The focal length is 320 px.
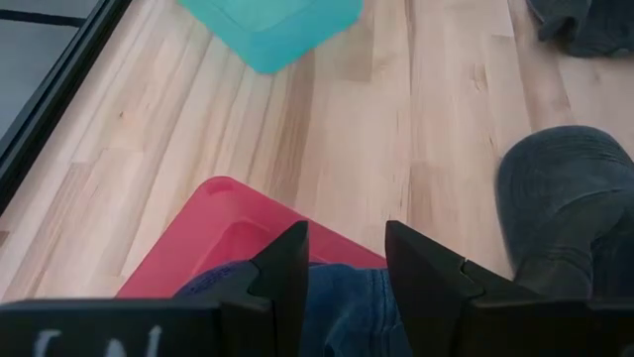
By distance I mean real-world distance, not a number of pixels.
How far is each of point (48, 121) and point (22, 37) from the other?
6.386 ft

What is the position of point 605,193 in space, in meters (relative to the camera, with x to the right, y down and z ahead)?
(0.245, 0.010, 0.271)

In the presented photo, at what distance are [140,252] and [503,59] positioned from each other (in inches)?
18.40

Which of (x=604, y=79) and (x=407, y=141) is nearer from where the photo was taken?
(x=407, y=141)

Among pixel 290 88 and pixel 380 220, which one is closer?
pixel 380 220

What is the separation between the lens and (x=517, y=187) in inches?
11.93

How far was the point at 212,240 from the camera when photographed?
0.934ft

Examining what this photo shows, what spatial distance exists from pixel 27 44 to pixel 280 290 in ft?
7.518

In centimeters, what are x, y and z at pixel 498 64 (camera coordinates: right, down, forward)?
(22.5, -14.7, 39.9)

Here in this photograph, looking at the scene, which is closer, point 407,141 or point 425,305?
point 425,305

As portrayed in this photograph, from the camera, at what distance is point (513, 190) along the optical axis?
30.5cm

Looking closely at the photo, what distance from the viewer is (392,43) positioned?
414mm

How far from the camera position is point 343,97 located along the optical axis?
371 mm

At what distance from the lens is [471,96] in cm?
37.5

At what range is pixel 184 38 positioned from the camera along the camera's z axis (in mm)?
413

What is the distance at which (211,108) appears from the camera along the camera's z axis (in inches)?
14.24

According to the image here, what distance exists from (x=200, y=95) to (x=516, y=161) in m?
0.346
